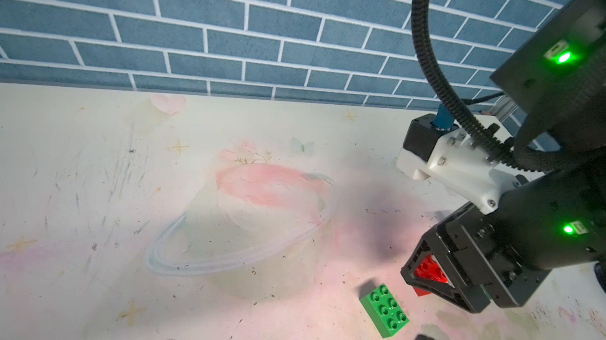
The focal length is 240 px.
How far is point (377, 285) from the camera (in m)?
0.314
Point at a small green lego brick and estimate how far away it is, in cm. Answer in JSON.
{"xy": [380, 304], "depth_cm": 28.1}
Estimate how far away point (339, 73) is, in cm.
47.2
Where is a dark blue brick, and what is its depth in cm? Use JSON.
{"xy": [186, 6], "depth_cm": 33.9}
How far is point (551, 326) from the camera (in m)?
0.350
